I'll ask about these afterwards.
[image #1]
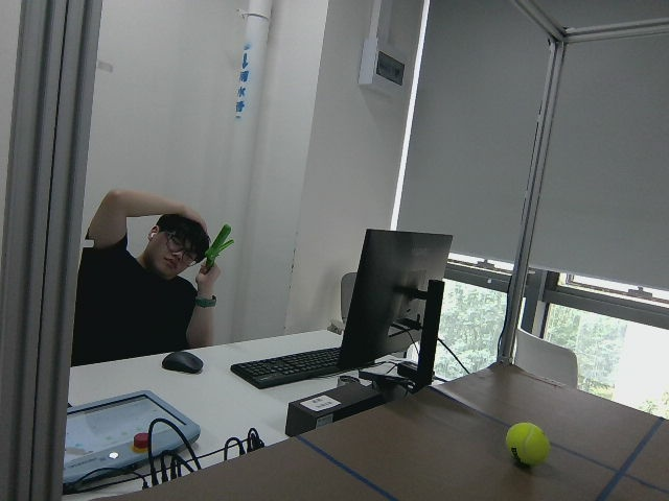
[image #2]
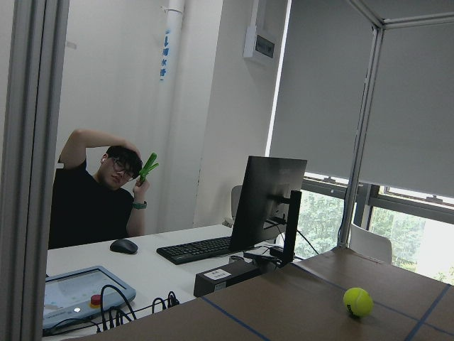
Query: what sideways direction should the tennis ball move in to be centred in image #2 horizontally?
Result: Left.
